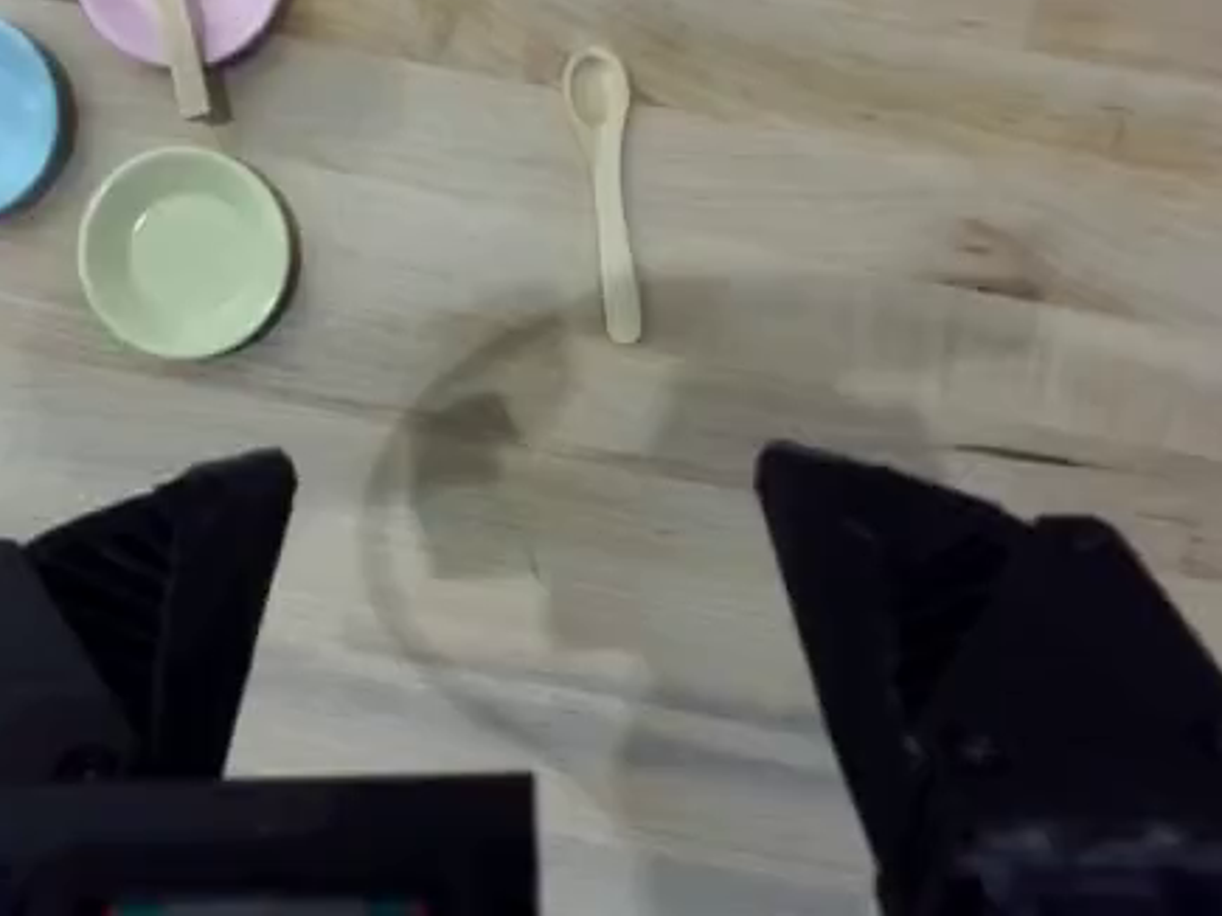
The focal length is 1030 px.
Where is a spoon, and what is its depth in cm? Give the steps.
Position in the image: (596, 82)
Endpoints: (592, 49), (633, 341)
Size in the image = sqrt((633 - 592)^2 + (341 - 49)^2) = 295 px
Physical size: about 11.0 cm
Depth = focal length * physical size / size in the image = 1030 * 11.0 / 295 = 38.4 cm
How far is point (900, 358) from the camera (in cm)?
38.8
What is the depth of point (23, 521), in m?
0.400
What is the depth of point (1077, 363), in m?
0.387
